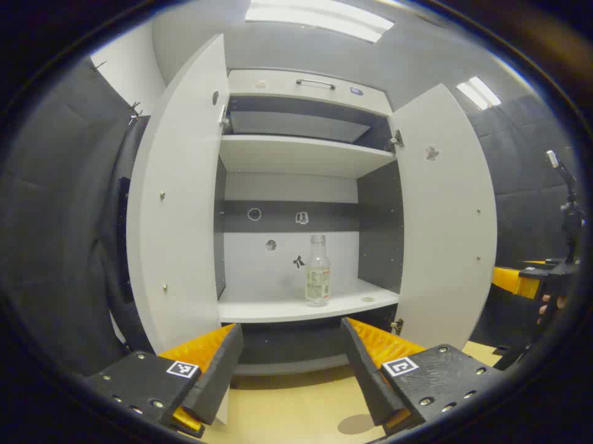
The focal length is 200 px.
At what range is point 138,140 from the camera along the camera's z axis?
2.498ft

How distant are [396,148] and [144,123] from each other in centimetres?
133.7

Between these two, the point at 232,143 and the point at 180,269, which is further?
the point at 232,143

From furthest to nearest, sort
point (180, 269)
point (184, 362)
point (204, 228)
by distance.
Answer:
1. point (204, 228)
2. point (180, 269)
3. point (184, 362)

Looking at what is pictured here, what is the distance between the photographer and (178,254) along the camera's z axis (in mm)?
193

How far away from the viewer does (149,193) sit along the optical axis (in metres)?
0.129

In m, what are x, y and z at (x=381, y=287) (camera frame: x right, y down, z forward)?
(0.285, 0.245, 0.581)

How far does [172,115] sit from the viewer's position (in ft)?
0.457

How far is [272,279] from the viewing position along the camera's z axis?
2.169 feet

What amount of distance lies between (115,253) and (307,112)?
38.72 inches

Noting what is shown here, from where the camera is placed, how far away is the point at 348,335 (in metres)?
0.124

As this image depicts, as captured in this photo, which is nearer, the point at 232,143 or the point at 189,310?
the point at 189,310

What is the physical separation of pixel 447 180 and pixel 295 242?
518 millimetres

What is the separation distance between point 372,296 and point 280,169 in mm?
545

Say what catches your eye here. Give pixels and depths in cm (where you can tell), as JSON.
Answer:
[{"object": "open white cabinet", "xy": [297, 157], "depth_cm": 54.0}, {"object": "small round disc", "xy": [367, 299], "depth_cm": 49.3}, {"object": "clear plastic bottle", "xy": [317, 271]}, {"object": "brown round coaster", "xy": [356, 424]}]

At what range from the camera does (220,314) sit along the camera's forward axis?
0.381 meters

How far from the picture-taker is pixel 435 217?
368 millimetres

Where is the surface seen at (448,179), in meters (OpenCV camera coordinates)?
(0.327, -0.104, 0.323)
